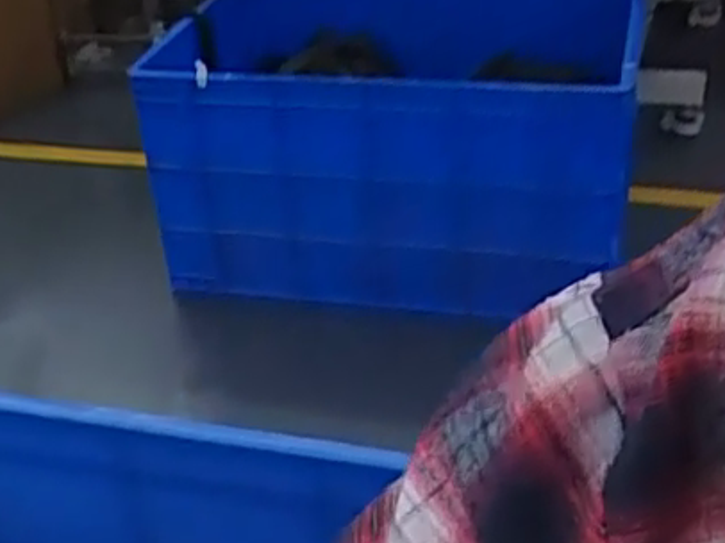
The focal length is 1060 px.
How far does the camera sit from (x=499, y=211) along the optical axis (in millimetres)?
1715

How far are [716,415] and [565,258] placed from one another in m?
1.620

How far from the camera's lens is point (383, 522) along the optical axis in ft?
0.855

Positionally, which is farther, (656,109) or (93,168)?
(93,168)

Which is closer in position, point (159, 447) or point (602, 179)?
point (159, 447)

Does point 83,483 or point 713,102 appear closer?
point 83,483

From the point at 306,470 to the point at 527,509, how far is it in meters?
0.773

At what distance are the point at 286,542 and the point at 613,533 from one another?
0.861 m

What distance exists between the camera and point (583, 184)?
1.727m

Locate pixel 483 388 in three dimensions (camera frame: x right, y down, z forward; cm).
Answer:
(2.8, 2.7, 24.6)

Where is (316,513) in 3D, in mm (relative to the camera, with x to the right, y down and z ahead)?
(-43, 231, 1007)

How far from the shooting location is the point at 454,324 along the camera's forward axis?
6.354ft

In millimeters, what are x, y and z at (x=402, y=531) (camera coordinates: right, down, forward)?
(9, 58, 238)

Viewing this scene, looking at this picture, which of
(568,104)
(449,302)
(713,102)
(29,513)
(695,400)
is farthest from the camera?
(713,102)

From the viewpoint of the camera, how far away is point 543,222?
1.743m

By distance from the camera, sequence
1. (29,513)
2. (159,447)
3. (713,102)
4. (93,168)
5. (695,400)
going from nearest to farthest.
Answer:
(695,400) < (159,447) < (29,513) < (713,102) < (93,168)

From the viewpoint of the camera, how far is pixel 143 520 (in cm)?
100.1

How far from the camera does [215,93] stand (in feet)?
5.509

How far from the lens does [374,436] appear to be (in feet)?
5.880

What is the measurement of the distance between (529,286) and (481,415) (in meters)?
1.590

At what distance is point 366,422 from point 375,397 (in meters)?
0.049

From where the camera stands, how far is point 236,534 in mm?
1010

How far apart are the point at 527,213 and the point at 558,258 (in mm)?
112
